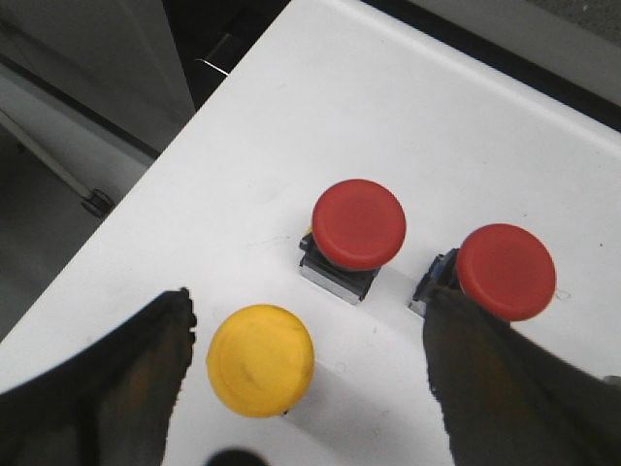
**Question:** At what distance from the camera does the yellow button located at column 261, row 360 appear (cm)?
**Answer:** About 16.9 cm.

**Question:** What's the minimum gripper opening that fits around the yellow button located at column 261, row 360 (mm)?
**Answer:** roughly 38 mm

